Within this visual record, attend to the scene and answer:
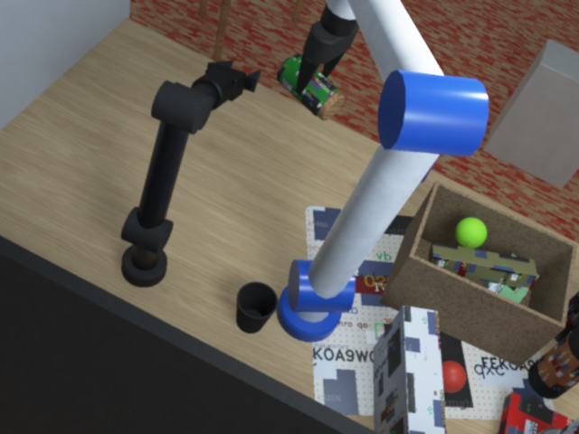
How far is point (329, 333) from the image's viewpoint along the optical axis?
4.123 feet

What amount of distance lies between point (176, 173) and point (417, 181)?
1.373ft

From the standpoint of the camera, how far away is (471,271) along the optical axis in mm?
1287

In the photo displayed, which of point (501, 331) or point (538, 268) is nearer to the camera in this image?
point (501, 331)

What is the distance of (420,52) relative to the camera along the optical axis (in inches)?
33.00

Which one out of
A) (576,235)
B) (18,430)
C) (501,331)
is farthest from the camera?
(576,235)

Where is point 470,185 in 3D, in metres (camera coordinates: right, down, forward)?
(0.673, -0.116, 2.539)

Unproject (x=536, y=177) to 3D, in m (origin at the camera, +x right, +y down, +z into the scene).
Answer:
(0.960, -0.153, 2.642)

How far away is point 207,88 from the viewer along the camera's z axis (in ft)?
3.998

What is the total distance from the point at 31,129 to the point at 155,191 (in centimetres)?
44.8

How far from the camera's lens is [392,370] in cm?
114.8

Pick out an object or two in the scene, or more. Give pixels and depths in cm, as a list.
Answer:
- ball (452, 376): 122.2 cm
- cup (255, 305): 126.5 cm

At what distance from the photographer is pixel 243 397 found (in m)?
0.817

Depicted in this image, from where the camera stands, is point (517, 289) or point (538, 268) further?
point (538, 268)

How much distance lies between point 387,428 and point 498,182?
1.663m

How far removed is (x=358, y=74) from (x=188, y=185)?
4.998 feet

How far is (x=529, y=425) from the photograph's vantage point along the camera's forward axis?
1.206 meters

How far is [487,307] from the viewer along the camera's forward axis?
1.231 meters
